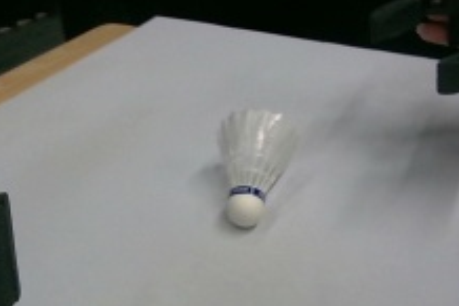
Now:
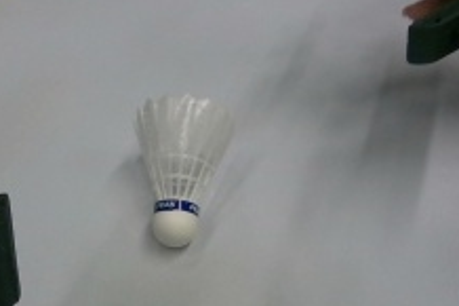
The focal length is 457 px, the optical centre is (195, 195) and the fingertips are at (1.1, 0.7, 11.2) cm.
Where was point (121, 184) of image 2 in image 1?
[200, 183]
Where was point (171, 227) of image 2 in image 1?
[243, 208]
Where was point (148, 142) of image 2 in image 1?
[229, 144]
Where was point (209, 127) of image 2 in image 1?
[280, 135]
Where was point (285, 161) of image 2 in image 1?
[338, 177]
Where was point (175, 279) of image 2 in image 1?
[242, 252]
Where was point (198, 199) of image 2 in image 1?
[266, 191]
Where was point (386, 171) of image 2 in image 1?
[425, 190]
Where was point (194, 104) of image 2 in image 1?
[269, 116]
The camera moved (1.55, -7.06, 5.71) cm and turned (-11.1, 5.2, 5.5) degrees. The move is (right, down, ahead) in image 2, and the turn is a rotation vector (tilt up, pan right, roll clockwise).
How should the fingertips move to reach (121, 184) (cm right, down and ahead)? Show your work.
Same point in image 1: (200, 183)
Lens distortion: small
Without the rotation = (200, 183) rotated by (11.1, -5.2, -5.5) degrees = (152, 94)
Shift in y = 94 - 184 = -90 px
Pixels from centre = 94 - 195 = -101 px
Depth = (focal length · move down - pixels from centre · move ahead) / shift = (457 · (-7.06) - (-101) · 5.71) / (-90) = (-3226.42 - (-576.71)) / (-90) = -2649.71 / (-90) = 29.4 cm
Right of the camera = (x - centre x) · depth / focal length = (121 - 195) · 29.4 / 457 = -4.8 cm
Down from the camera = (y - centre y) · depth / focal length = (184 - 195) · 29.4 / 457 = -0.7 cm
Offset = (right, down, depth) - fingertips = (-4.8, -0.7, 29.4) - (1.1, 0.7, 11.2) = (-5.9, -1.4, 18.2) cm
Would the fingertips close on that exact spot? no
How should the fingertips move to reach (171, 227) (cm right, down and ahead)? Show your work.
Same point in image 1: (243, 208)
Lens distortion: small
Without the rotation = (243, 208) rotated by (11.1, -5.2, -5.5) degrees = (198, 116)
Shift in y = 116 - 227 = -111 px
Pixels from centre = 116 - 195 = -79 px
Depth = (focal length · move down - pixels from centre · move ahead) / shift = (457 · (-7.06) - (-79) · 5.71) / (-111) = (-3226.42 - (-451.09)) / (-111) = -2775.33 / (-111) = 25.0 cm
Right of the camera = (x - centre x) · depth / focal length = (171 - 195) · 25.0 / 457 = -1.3 cm
Down from the camera = (y - centre y) · depth / focal length = (227 - 195) · 25.0 / 457 = 1.8 cm
Offset = (right, down, depth) - fingertips = (-1.3, 1.8, 25.0) - (1.1, 0.7, 11.2) = (-2.4, 1.1, 13.8) cm
Would the fingertips close on that exact spot? no
